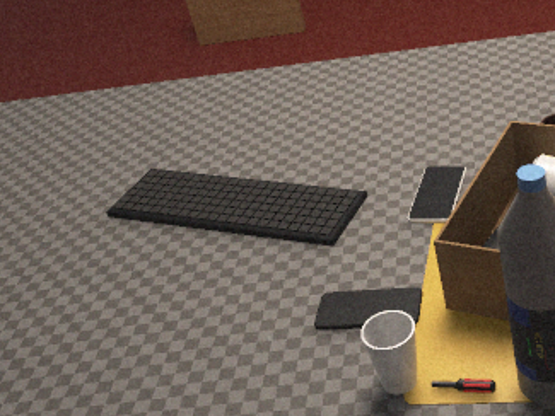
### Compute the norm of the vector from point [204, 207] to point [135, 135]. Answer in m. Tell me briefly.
That's roughly 0.36 m.

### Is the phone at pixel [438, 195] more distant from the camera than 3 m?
nope

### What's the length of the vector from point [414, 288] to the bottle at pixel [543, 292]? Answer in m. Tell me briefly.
Best guess: 0.33 m.

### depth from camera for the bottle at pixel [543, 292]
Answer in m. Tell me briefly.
0.95 m from the camera.

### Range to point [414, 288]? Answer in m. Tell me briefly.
Close to 1.27 m.

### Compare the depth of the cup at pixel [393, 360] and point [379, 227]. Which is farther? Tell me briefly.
Point [379, 227] lies farther out.

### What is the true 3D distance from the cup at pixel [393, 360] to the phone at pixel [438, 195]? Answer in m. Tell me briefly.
0.41 m

